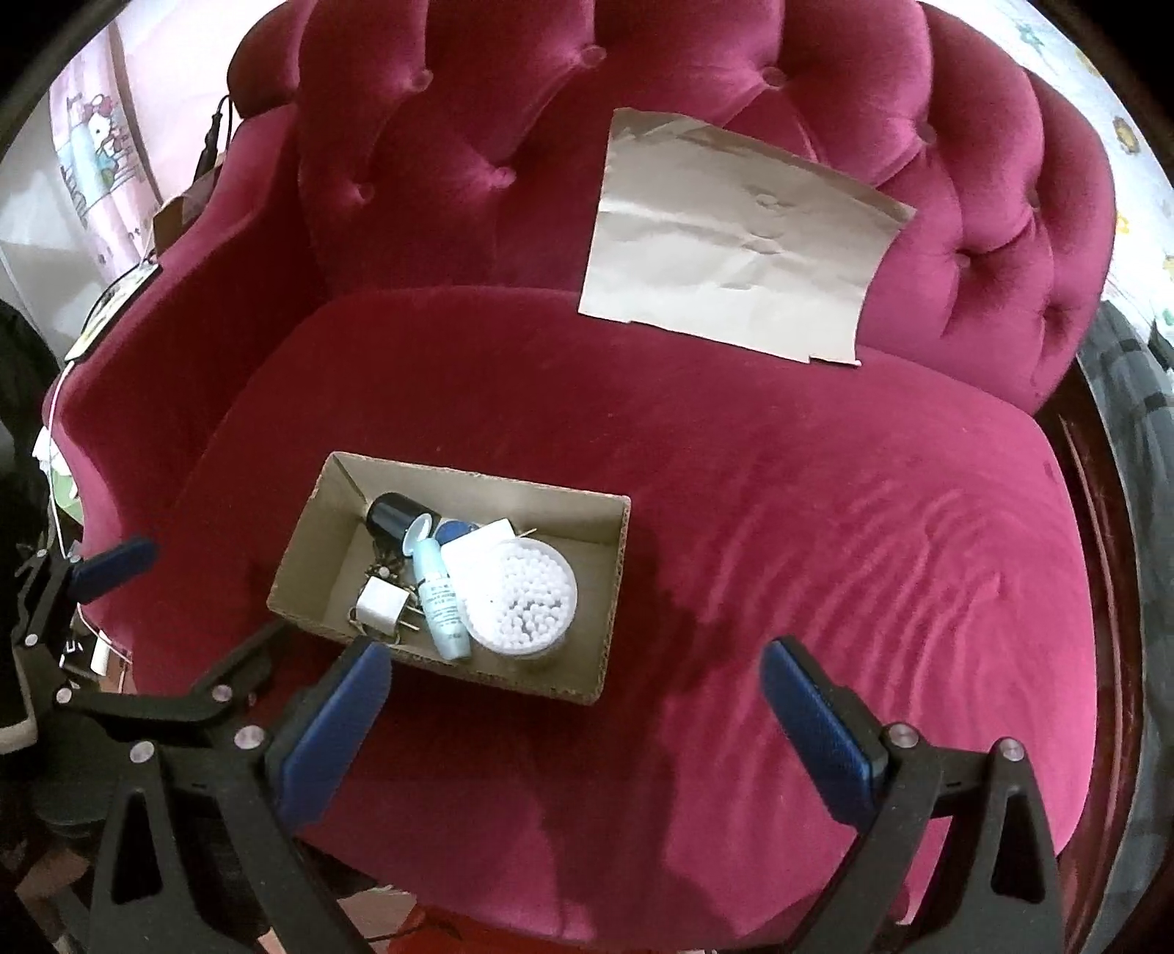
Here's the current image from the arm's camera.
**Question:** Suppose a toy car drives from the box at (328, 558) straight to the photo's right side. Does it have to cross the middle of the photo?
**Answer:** Yes.

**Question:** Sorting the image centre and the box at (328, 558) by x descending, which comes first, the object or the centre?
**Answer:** The centre.

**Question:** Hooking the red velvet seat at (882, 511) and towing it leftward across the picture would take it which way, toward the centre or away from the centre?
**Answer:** Toward the centre.

